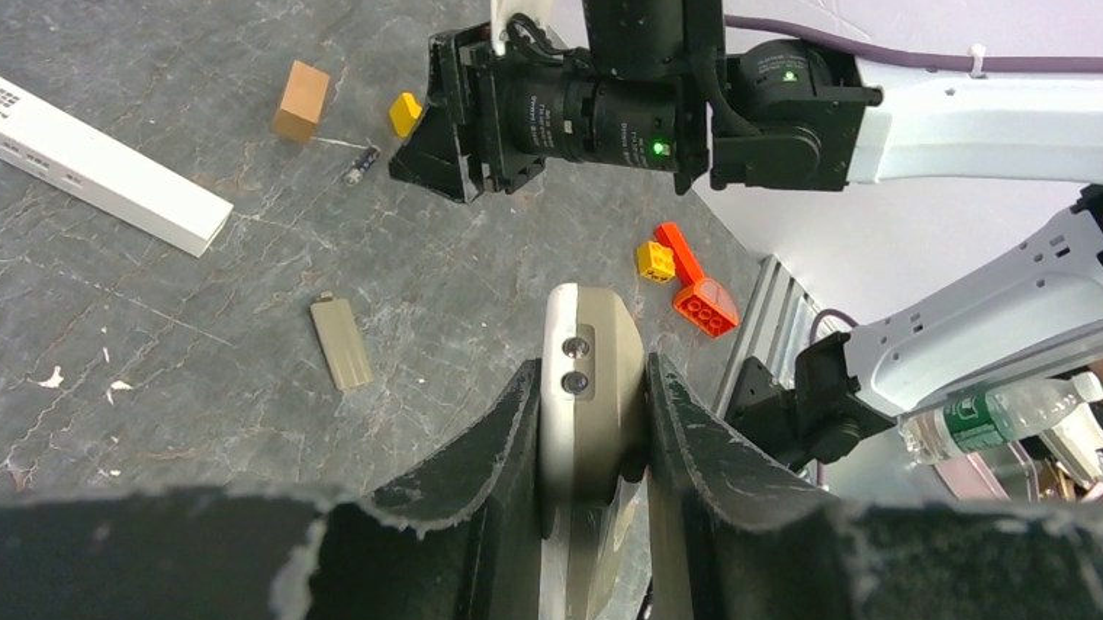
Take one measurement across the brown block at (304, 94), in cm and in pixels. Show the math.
Actual span: about 5.3 cm
Edge pixels: (289, 139), (314, 69)
Span in the image = sqrt((314 - 289)^2 + (139 - 69)^2) = 74 px
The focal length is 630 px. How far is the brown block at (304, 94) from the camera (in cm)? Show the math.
Depth = focal length * actual span / span in the image = 630 * 5.3 / 74 = 45.1 cm
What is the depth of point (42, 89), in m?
0.342
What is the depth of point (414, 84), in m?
0.537
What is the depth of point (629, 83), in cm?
34.0
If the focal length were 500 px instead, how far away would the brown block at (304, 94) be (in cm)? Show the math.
Depth = focal length * actual span / span in the image = 500 * 5.3 / 74 = 35.8 cm
